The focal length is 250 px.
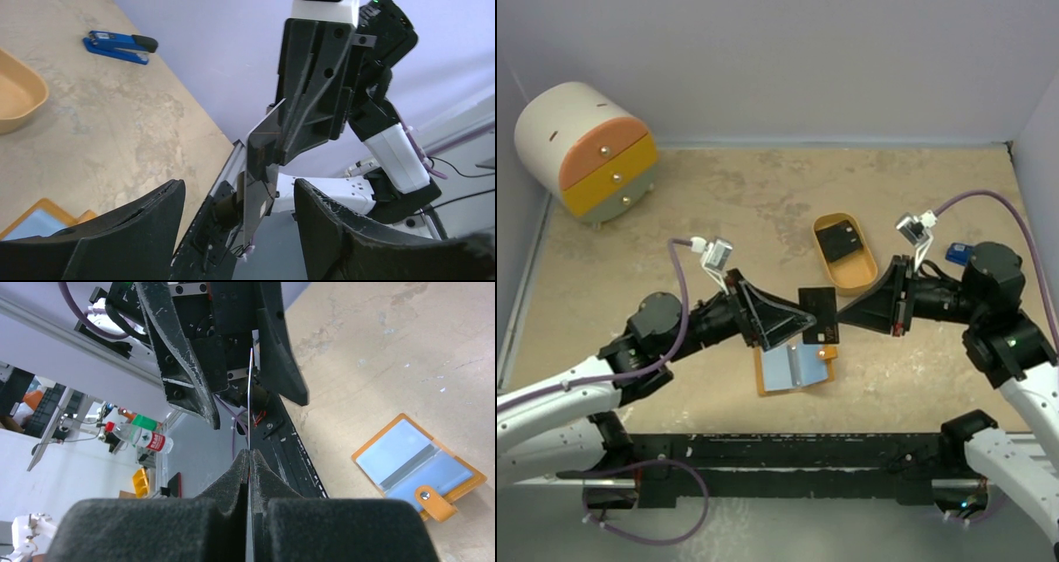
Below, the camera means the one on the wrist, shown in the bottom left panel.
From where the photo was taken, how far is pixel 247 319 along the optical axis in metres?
0.23

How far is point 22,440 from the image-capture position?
2395mm

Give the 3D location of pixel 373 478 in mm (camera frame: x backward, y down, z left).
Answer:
(-370, 76, -178)

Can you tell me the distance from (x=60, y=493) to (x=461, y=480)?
2.98m

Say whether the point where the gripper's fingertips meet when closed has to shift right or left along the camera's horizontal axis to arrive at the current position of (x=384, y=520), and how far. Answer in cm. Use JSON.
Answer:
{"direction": "right", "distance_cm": 1.9}

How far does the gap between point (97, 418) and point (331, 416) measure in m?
1.50

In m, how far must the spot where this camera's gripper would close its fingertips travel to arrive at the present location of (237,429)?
0.52

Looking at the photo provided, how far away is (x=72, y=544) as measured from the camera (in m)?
0.03

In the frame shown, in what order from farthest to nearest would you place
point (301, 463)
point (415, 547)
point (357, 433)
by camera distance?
point (301, 463)
point (357, 433)
point (415, 547)

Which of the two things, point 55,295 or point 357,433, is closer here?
point 357,433

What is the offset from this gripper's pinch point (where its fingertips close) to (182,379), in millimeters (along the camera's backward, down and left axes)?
(-49, -52, 53)

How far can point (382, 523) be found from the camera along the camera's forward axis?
0.03m

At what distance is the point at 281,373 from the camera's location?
8.10 inches

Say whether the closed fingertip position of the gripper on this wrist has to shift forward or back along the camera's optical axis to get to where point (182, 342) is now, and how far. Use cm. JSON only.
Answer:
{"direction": "forward", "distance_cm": 2.3}

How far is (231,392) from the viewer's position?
0.54 meters

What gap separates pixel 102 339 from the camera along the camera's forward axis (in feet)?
2.01

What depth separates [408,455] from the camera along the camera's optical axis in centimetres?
34.9

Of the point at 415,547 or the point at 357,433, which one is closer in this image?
the point at 415,547

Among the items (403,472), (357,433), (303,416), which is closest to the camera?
(403,472)

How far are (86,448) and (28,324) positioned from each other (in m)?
2.39

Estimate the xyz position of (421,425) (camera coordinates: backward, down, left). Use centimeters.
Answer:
(-36.0, -0.1, -24.2)

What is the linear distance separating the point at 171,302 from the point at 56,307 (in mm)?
740

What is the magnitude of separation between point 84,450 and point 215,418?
121.94 inches

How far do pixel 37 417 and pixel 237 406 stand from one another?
10.465ft

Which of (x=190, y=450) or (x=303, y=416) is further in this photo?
(x=190, y=450)

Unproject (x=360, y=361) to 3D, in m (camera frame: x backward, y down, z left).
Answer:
(-0.477, -0.123, -0.203)

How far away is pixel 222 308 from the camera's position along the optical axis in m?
0.21
